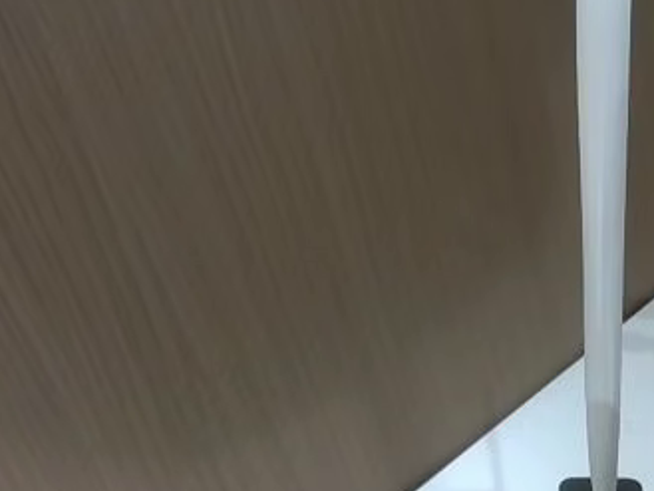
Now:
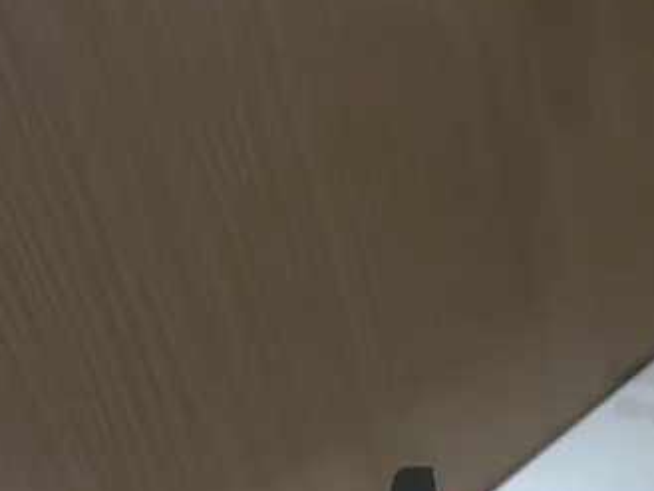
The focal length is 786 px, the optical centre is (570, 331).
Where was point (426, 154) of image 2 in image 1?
[419, 80]
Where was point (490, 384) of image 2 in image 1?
[491, 318]
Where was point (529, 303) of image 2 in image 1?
[530, 235]
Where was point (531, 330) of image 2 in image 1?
[533, 263]
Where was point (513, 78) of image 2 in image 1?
[509, 0]
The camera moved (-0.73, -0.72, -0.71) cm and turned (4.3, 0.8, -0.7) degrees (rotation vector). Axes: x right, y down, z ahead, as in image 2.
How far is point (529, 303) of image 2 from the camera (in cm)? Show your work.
Match in image 1: (530, 235)
Lens distortion: small
Without the rotation = (530, 235) rotated by (-4.3, -0.8, 0.7) degrees = (520, 294)
Parallax in x = 520 − 529 = -9 px, too small to triangulate
Depth ≈ 62.6 cm
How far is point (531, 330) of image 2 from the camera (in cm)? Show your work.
Match in image 1: (533, 263)
Lens distortion: small
Without the rotation = (533, 263) rotated by (-4.3, -0.8, 0.7) degrees = (523, 322)
Parallax in x = 523 − 531 = -8 px, too small to triangulate
Depth ≈ 63.2 cm
